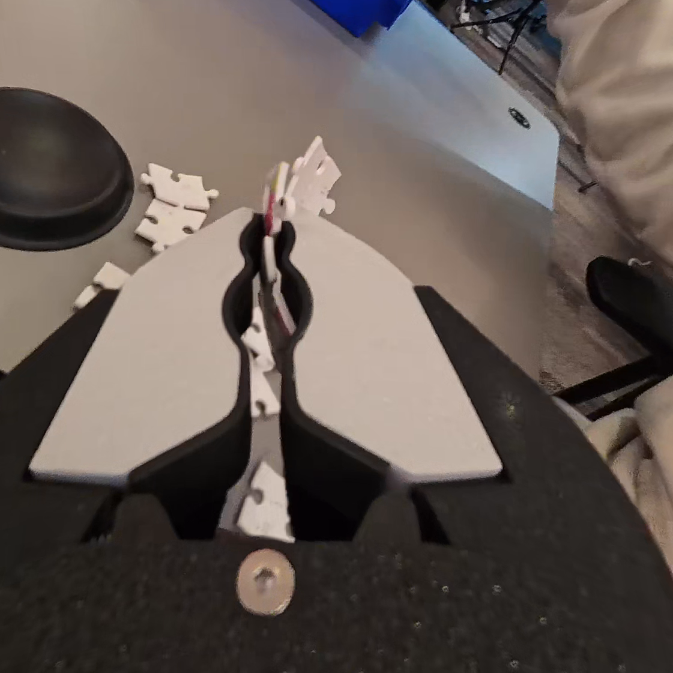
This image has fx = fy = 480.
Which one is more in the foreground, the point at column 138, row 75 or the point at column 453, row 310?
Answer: point at column 453, row 310
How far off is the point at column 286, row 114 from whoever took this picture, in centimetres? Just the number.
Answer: 32.0
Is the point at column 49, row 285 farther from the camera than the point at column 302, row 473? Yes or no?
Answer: Yes.
